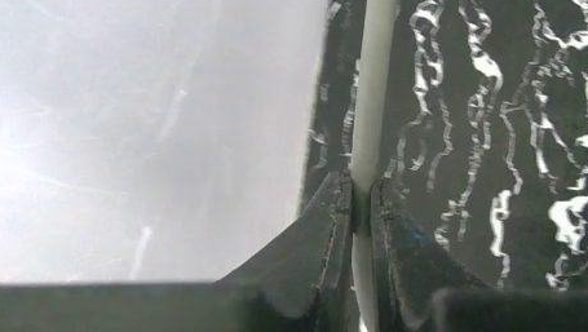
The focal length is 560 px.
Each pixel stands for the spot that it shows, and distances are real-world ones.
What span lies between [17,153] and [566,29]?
0.405 metres

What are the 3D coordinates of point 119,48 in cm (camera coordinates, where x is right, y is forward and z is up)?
(-13.0, 43.8, 9.0)

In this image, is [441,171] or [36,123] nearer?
[36,123]

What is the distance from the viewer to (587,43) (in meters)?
0.391

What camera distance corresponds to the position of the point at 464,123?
45.4cm

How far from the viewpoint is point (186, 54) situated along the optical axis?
1.588 feet

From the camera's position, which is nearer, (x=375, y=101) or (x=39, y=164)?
(x=375, y=101)

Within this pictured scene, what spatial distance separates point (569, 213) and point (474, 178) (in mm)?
79

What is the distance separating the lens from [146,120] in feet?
1.537

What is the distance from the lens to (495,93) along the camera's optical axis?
437 mm

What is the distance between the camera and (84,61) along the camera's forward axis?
16.55 inches

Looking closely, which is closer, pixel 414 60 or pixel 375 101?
pixel 375 101

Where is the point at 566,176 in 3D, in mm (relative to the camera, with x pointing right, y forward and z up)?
(205, 398, -8)

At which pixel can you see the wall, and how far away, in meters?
(26,63), 0.393 meters

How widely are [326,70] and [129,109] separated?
194 mm

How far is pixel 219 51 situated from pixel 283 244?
17.00 inches

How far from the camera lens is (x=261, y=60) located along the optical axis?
0.547 meters

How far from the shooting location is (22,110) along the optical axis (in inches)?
15.64
